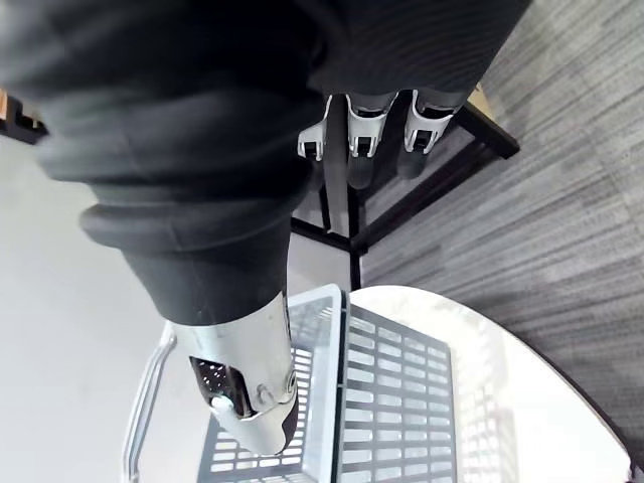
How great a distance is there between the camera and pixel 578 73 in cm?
76.1

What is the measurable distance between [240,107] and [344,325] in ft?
0.849

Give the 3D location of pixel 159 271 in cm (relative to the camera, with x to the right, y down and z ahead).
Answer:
(-3.5, 0.4, 6.9)

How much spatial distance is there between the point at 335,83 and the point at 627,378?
29.16 inches

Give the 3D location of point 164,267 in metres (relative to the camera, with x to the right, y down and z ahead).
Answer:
(-0.033, 0.003, 0.068)

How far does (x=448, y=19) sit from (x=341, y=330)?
0.256 metres

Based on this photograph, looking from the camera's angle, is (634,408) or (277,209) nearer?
(277,209)

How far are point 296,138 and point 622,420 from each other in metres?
0.753

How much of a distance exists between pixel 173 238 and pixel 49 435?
2.797 feet

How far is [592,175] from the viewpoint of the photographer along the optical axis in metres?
0.666

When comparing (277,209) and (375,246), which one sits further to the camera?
(375,246)

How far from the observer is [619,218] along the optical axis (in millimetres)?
598

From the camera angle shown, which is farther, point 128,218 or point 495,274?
point 495,274

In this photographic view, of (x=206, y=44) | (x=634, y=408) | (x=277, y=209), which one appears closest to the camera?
(x=206, y=44)

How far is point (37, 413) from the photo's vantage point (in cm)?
62.5

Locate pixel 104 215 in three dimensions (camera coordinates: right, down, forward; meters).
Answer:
(-0.042, -0.007, 0.061)

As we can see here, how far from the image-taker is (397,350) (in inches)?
13.90

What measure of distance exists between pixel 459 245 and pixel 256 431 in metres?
0.930

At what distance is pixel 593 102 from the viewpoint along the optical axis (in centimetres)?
71.2

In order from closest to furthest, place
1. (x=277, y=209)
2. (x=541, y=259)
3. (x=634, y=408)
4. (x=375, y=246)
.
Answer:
(x=277, y=209), (x=634, y=408), (x=541, y=259), (x=375, y=246)

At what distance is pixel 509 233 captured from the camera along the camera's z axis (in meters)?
0.788

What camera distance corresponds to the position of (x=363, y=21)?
0.195 feet

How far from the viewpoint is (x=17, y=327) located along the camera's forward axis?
66.8 cm
